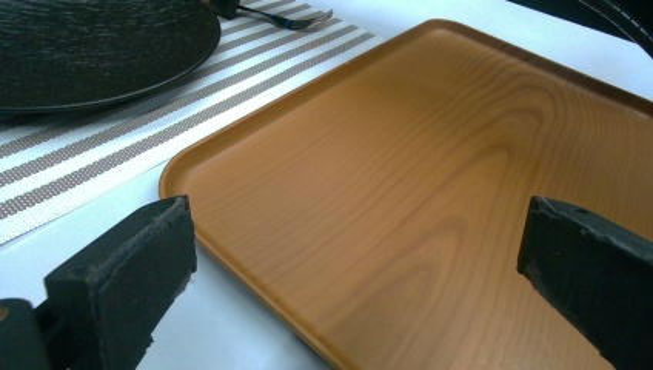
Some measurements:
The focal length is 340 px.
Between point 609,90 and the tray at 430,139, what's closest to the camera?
the tray at 430,139
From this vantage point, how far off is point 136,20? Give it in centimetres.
roughly 29.2 centimetres
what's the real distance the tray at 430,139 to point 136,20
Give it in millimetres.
roughly 272 millimetres
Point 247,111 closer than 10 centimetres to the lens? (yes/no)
no
